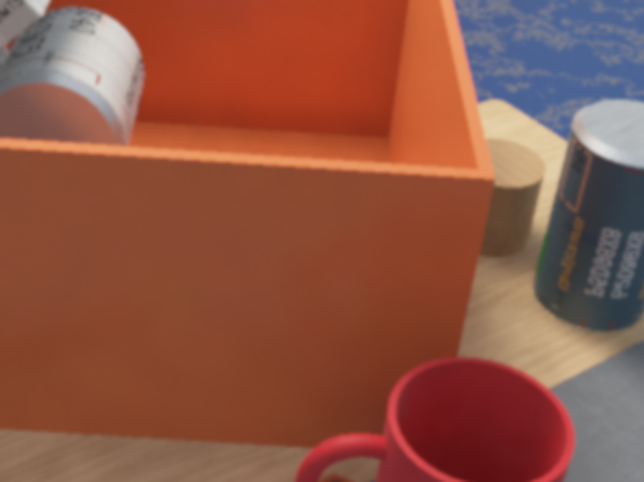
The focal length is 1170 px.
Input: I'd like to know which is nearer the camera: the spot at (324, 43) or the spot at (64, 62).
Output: The spot at (64, 62).
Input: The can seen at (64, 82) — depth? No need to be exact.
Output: 53 cm.
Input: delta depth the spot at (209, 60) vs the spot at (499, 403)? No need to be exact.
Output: 25 cm.
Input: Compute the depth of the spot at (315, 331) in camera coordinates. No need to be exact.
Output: 55 cm.
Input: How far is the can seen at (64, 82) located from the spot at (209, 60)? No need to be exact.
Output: 26 cm.
